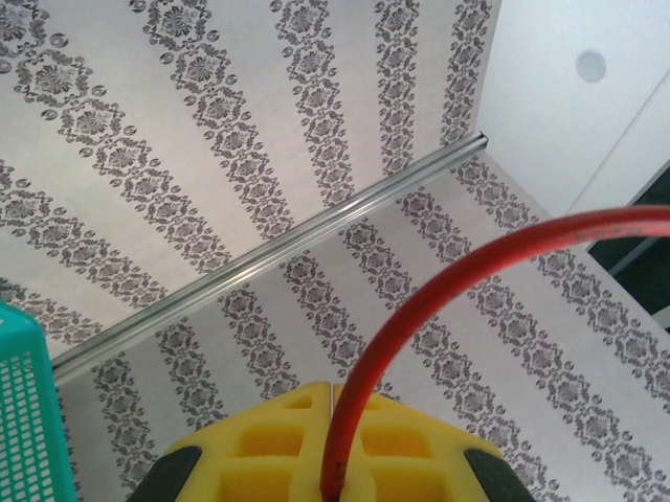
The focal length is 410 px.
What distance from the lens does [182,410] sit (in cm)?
71.6

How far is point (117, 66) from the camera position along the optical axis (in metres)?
0.42

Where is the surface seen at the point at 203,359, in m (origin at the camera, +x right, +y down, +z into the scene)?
(-0.227, 0.192, 0.751)

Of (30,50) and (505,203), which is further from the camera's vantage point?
(505,203)

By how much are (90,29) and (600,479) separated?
0.85m

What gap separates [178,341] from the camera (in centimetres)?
77.2

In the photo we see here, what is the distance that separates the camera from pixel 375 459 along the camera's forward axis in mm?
64

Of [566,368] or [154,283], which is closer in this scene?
[566,368]

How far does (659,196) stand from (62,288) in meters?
2.41

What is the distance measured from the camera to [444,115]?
765 millimetres

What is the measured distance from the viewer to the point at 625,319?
67.5 centimetres

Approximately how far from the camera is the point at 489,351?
687 mm

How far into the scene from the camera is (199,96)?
1.621 ft

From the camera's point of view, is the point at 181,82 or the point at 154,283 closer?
the point at 181,82

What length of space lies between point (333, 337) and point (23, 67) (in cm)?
56.3

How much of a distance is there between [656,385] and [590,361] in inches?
3.68

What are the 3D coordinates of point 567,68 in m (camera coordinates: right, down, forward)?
(0.995, -0.772, 1.688)

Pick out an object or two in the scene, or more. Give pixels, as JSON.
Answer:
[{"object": "red wire", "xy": [471, 261]}]
